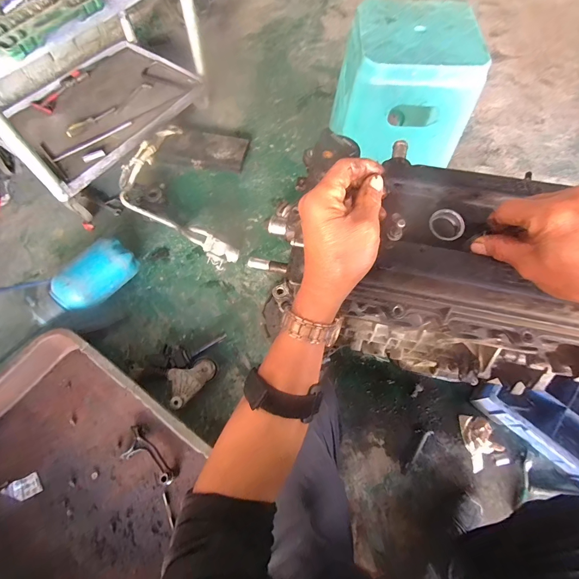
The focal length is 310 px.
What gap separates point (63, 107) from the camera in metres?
1.079

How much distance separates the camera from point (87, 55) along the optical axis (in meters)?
1.250

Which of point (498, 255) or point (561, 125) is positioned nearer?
point (498, 255)

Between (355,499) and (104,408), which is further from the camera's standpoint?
(104,408)

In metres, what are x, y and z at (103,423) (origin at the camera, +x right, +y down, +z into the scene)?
(-0.462, 0.332, 0.778)

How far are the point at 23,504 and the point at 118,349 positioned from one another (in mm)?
367

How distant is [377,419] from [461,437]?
0.667 ft

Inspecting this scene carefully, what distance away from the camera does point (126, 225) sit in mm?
1025

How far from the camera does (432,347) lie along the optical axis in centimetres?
61.8

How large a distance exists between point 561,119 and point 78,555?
205.7 cm

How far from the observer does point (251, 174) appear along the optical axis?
3.664 feet

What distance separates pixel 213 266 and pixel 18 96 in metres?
0.949

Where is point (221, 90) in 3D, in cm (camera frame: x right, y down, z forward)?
(-27.3, -79.8, 125.3)

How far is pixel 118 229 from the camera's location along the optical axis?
1014 mm

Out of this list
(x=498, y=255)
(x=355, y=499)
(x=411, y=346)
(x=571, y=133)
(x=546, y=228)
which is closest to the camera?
(x=546, y=228)

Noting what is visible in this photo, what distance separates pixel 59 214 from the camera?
105.0 centimetres

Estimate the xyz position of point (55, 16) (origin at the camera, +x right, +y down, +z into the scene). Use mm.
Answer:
(-502, -586, 673)

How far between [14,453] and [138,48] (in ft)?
4.500

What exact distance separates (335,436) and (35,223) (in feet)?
3.758

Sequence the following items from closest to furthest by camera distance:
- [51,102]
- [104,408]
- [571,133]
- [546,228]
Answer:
[546,228]
[104,408]
[51,102]
[571,133]

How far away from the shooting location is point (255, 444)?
263 mm

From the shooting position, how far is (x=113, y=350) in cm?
83.1

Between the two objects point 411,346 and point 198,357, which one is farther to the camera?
point 198,357
